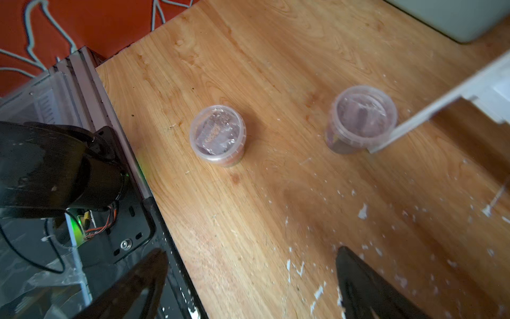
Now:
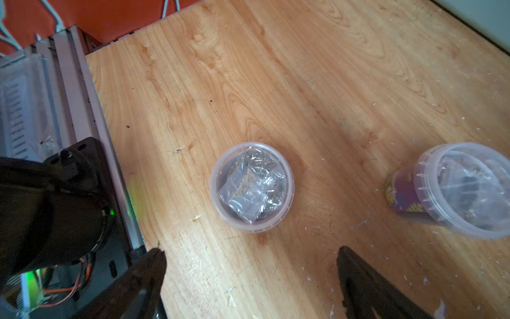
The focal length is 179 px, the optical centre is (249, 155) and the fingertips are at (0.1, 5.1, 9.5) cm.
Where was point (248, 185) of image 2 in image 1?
[215, 133]
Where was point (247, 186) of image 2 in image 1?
[214, 134]
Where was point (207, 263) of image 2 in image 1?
[197, 200]
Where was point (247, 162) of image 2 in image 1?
[214, 119]
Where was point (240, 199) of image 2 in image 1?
[210, 142]
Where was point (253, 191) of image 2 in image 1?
[218, 137]
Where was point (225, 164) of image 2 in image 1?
[199, 123]
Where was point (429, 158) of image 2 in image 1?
[335, 100]
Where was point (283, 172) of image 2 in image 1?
[237, 122]
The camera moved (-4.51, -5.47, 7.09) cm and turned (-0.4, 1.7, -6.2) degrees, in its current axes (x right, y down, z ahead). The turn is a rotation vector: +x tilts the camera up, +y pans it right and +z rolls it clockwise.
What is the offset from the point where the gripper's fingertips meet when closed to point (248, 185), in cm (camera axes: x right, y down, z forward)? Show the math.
Same point in image 1: (215, 133)
Lens distortion: small, but non-square pixels can throw off triangulation
Depth ≈ 14.6 cm
Right of the camera ≈ -0.1 cm
Down from the camera ≈ 2.2 cm
From the fingertips = (right, down, depth) - fingertips = (-0.1, 2.2, 14.6) - (0.1, 5.1, 9.5) = (-0.2, -2.9, 5.1) cm
Would closing now pinch that exact spot? no
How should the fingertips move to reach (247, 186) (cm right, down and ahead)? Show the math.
Same point in image 1: (214, 134)
Lens distortion: small
With the camera's turn undone = (214, 134) rotated by (0.4, -1.7, 6.2) degrees = (211, 129)
Shift in y = 129 - 186 = -57 px
Pixels from centre = 129 - 155 = -26 px
Depth = (focal length · move down - pixels from centre · move ahead) / shift = (179 · (-5.47) - (-26) · 7.09) / (-57) = (-979.13 - (-184.34)) / (-57) = -794.79 / (-57) = 13.9 cm
Right of the camera ≈ -0.1 cm
Down from the camera ≈ 2.2 cm
From the fingertips = (right, down, depth) - fingertips = (-0.1, 2.2, 13.9) - (0.1, 5.1, 9.5) = (-0.2, -2.9, 4.4) cm
Would closing now pinch that exact spot? no
